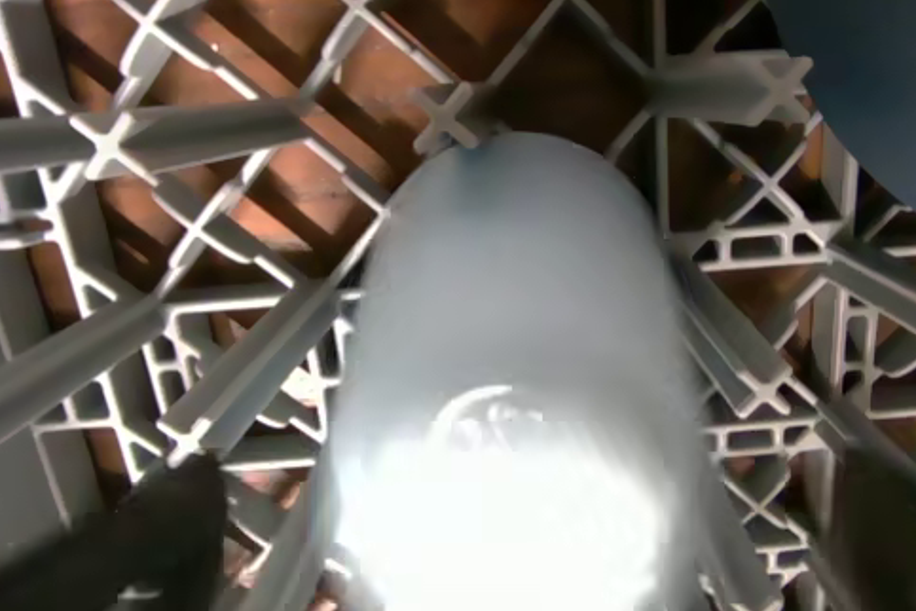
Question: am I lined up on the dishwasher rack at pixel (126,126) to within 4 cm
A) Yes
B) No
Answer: B

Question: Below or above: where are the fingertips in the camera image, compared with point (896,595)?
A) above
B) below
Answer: A

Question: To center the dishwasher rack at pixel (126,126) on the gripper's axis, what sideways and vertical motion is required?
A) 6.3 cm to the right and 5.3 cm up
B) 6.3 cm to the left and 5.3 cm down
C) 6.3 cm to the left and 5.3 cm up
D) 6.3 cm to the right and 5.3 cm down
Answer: C

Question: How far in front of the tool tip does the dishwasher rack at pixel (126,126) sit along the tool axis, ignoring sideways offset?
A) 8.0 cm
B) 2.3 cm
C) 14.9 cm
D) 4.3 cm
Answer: B

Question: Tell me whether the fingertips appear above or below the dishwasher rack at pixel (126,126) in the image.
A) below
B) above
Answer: A

